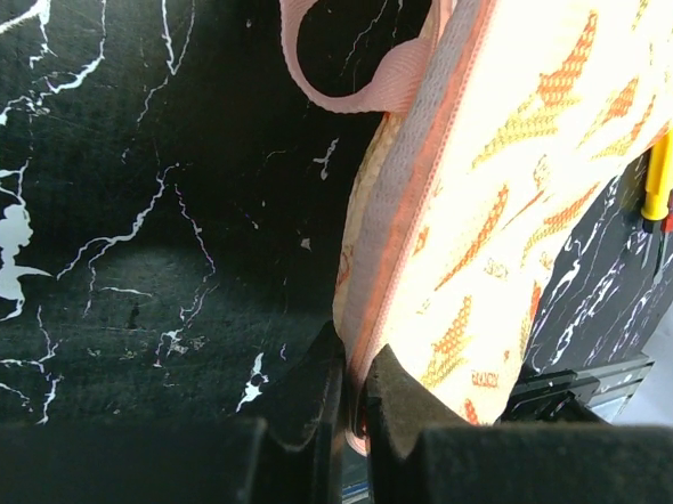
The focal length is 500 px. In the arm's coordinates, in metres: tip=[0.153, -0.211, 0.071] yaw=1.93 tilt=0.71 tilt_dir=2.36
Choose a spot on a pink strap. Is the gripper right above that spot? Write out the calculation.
Pink strap: pixel (386, 96)
Going straight down, the gripper lands at: (261, 257)
Gap right in the image ≈ 0.018 m
Gap up in the image ≈ 0.066 m
Image right, in the arm's axes = (cos(yaw), sin(yaw)) = (cos(1.93), sin(1.93)) = (-0.352, 0.936)
Image up, in the arm's axes = (-sin(yaw), cos(yaw)) = (-0.936, -0.352)
Move = gap right × image right + gap up × image up = 0.018 × (-0.352, 0.936) + 0.066 × (-0.936, -0.352) = (-0.068, -0.006) m
Goal = tip + move = (0.153, -0.211) + (-0.068, -0.006) = (0.085, -0.217) m
Length of the move = √((-0.068)² + (-0.006)²) = 0.068 m
Lined up (within 0.02 m)? 0.068 ≥ 0.02, so no
